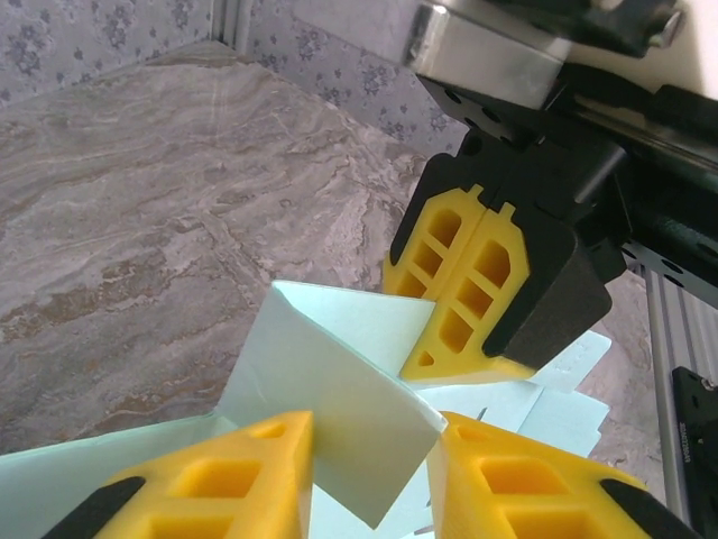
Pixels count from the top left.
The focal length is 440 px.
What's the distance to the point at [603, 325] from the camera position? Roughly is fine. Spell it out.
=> twenty inches
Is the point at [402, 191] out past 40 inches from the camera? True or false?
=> false
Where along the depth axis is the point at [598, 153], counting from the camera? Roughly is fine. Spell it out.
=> four inches
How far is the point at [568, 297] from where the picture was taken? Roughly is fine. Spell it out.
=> four inches
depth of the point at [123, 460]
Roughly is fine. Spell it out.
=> three inches
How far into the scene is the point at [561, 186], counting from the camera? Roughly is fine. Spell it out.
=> four inches
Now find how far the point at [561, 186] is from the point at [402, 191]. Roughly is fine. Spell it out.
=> eighteen inches
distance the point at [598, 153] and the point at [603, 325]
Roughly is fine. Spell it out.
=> nineteen inches
